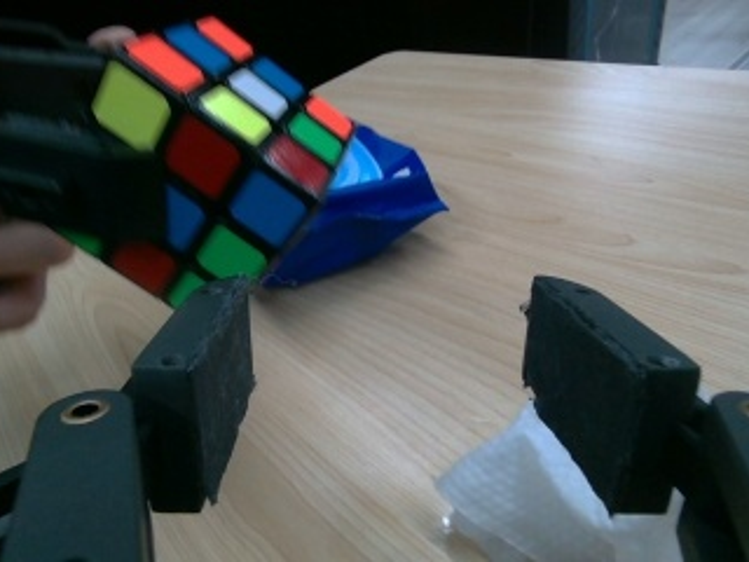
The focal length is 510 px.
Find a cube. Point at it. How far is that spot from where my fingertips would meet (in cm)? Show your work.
Where the fingertips would meet: at (387, 310), depth ≈ 11.2 cm
Cube: at (207, 153), depth ≈ 11.5 cm
Ahead = object depth - fingertip depth = 11.5 - 11.2 = 0.3 cm
Right of the fingertips ≈ -4.1 cm
Down from the fingertips ≈ -3.5 cm
Distance = sqrt(ahead^2 + right^2 + down^2) = sqrt(0.3^2 + (-4.1)^2 + (-3.5)^2) = 5.4 cm
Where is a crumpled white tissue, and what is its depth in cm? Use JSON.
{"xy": [518, 492], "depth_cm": 17.5}
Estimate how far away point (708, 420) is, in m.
0.066
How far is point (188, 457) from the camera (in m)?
0.070
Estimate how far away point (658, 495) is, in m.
0.074
